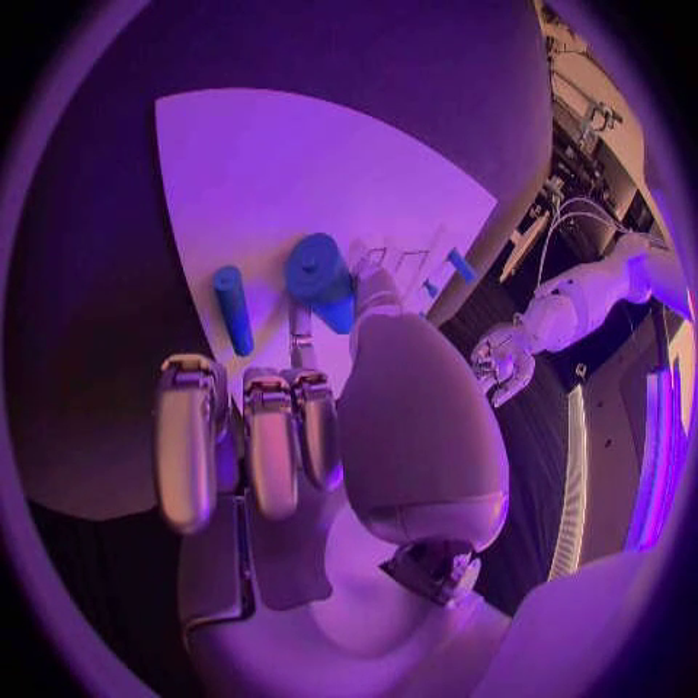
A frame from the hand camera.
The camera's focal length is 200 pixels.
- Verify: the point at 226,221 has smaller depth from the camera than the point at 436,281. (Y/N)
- Y
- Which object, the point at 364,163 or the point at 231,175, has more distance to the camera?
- the point at 364,163
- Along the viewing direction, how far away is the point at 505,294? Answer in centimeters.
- 152.4 cm
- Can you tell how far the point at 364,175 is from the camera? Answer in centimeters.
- 9.8 cm
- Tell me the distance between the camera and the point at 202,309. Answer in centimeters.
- 9.4 cm
